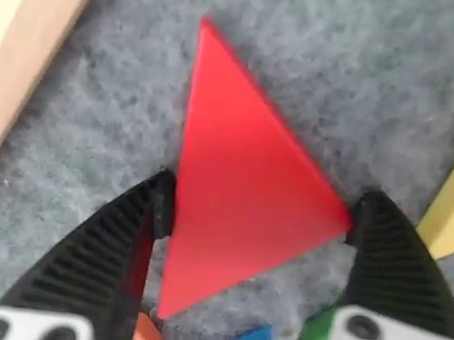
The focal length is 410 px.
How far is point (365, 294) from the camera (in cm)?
8.1
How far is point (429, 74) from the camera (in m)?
0.099
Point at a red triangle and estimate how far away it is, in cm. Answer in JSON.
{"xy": [257, 204], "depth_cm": 11.5}
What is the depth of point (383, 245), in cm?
9.5
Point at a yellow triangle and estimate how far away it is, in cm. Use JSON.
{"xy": [453, 226], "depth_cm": 11.0}
